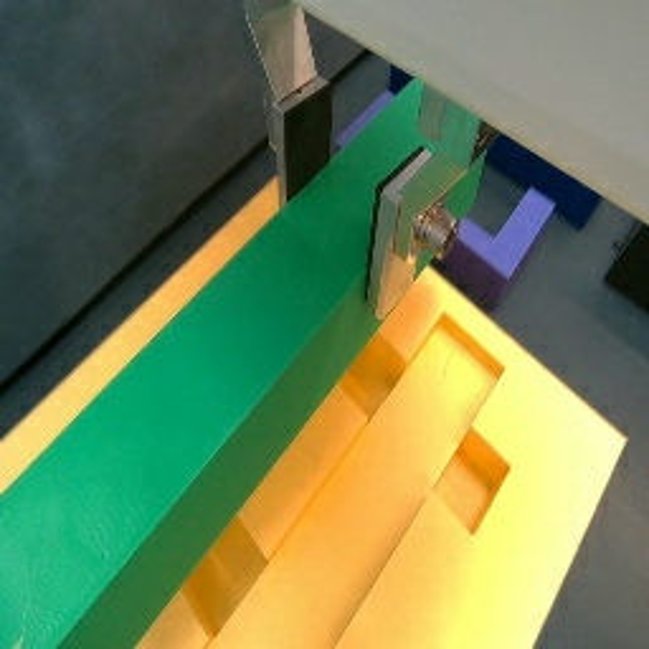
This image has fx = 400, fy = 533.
| depth reading for point 576,571 (centimetres) | 21.8 |
| point 346,551 camera depth (centimetres) | 18.7 |
| est. distance point 581,500 to point 576,571 (centimetres) | 6.0 |
| point 586,333 depth from viewpoint (centimetres) | 27.7 |
| real distance point 472,231 to point 586,333 (centimetres) | 9.7 |
| nearer to lens (point 564,493 / point 472,231) | point 564,493 |
